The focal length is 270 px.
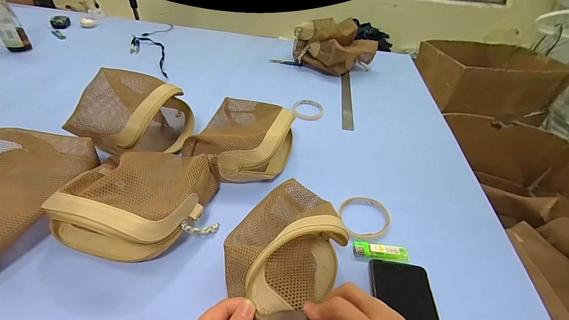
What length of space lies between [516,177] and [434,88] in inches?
25.56

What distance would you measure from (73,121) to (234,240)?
1.222 ft

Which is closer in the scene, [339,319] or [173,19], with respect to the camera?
[339,319]

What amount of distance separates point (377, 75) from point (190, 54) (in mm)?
655

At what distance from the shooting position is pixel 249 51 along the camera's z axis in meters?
1.019

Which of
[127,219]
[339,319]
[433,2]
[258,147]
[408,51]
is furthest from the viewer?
[408,51]

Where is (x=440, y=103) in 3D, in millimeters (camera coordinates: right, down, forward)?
(769, -278, 1317)

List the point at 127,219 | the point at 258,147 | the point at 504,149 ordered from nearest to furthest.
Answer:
the point at 127,219, the point at 258,147, the point at 504,149

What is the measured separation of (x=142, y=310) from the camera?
1.055ft

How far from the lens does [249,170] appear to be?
462 millimetres

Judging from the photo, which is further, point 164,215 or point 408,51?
point 408,51

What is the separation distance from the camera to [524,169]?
0.858 meters

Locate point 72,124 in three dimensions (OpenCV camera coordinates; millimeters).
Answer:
(-375, -62, 474)

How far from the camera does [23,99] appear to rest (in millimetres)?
678

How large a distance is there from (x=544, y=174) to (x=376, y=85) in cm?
57.2

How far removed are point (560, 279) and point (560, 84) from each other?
1166 mm

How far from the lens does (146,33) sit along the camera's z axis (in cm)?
104.8

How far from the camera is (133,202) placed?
0.368 meters

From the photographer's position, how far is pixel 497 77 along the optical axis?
3.910 ft

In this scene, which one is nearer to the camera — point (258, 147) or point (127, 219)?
point (127, 219)

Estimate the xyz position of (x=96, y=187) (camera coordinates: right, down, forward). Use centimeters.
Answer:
(-26.2, 3.8, 37.3)

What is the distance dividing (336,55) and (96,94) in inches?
25.92

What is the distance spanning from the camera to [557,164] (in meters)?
0.774
